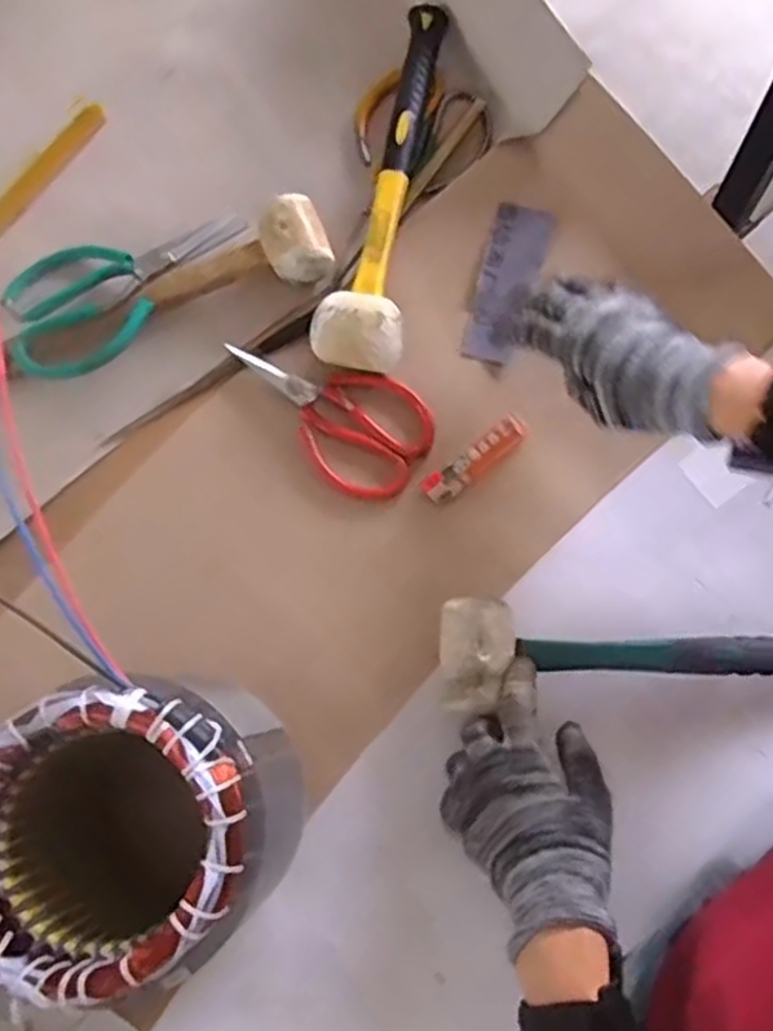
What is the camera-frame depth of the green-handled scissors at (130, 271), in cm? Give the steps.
Edges: (7, 285), (234, 241)
Real size across the line of sight: about 16.8 cm
Apparent size = sqrt((234 - 7)^2 + (285 - 241)^2) = 231 px
Focal length: about 800 px
Depth = focal length * real size / apparent size = 800 * 16.8 / 231 = 58.2 cm
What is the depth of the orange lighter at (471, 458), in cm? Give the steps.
Edges: (427, 498), (523, 424)
Real size across the line of sight: about 8.6 cm
Apparent size = sqrt((523 - 427)^2 + (498 - 424)^2) = 121 px
Depth = focal length * real size / apparent size = 800 * 8.6 / 121 = 56.9 cm
